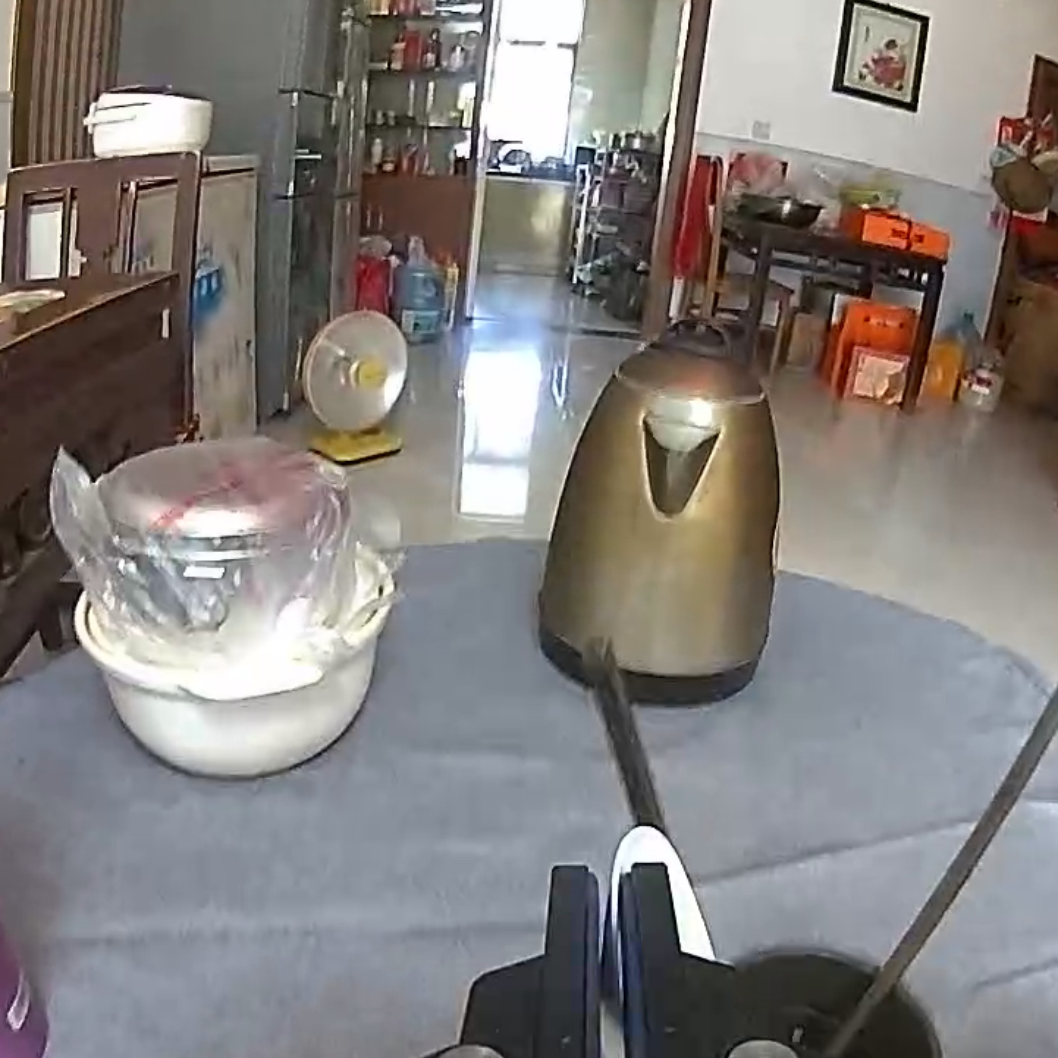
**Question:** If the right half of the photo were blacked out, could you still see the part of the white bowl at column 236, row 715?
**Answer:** yes

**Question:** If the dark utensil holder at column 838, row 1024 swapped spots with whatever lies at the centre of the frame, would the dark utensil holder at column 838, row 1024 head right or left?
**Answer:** left

